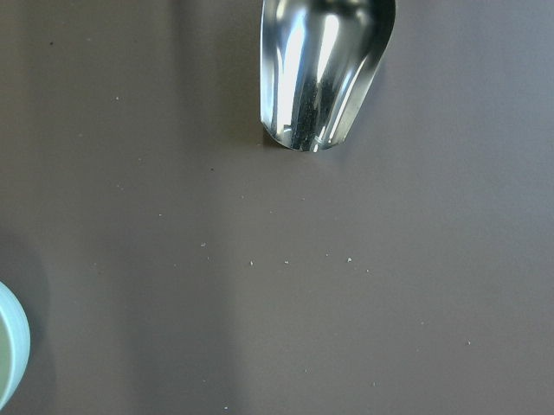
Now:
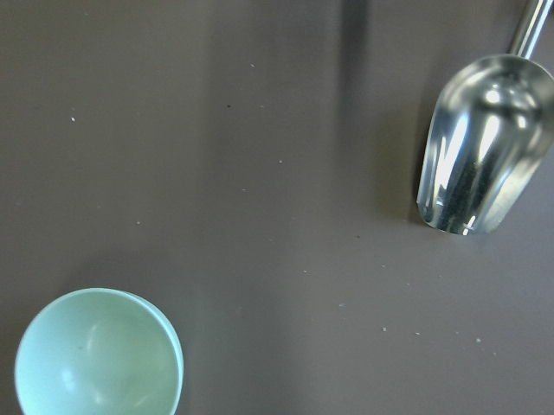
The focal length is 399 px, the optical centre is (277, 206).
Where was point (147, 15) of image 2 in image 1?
out of view
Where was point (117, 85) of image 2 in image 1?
out of view
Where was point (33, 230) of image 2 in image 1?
out of view
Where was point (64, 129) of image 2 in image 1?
out of view
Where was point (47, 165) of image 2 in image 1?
out of view
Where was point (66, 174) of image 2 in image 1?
out of view
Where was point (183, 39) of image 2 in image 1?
out of view
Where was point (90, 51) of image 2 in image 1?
out of view
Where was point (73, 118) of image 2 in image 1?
out of view
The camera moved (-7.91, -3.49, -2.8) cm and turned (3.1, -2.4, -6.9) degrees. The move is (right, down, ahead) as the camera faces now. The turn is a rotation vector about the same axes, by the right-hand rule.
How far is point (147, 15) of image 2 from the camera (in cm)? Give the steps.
Same point in image 1: out of view, so can't triangulate
Depth by eye ~ 37.0 cm
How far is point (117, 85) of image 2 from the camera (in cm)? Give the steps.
Same point in image 1: out of view, so can't triangulate
Depth by eye ~ 37.0 cm
